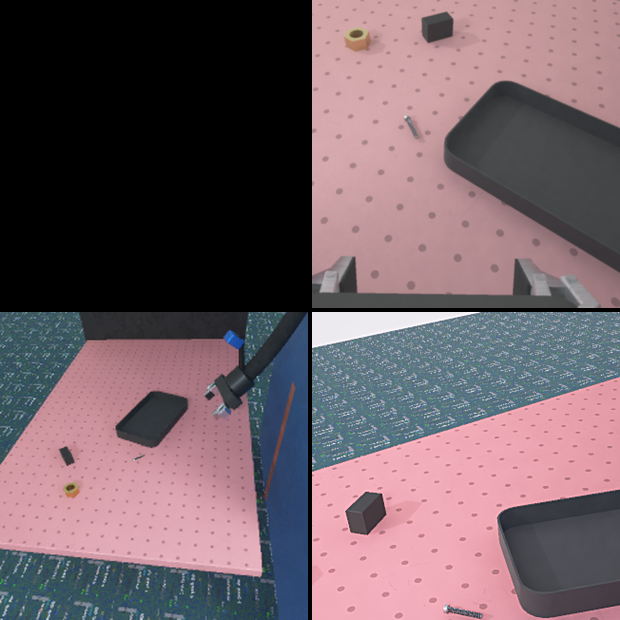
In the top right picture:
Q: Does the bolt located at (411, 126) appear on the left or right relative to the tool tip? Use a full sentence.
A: The bolt located at (411, 126) is positioned to the gripper's left.
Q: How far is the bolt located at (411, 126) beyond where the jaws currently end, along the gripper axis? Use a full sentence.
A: Counting only the direction the gripper points, the bolt located at (411, 126) is ahead of the jaw tips by 25.2 cm.
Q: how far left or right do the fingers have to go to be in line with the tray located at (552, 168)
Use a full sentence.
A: For the fingers to line up with the tray located at (552, 168), the hand should shift 14.6 cm to the right.
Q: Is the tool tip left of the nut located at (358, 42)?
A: No.
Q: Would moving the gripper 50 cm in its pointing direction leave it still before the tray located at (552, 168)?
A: No.
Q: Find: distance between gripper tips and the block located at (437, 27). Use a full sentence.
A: The straight-line distance between the gripper tips and the block located at (437, 27) is 44.7 cm.
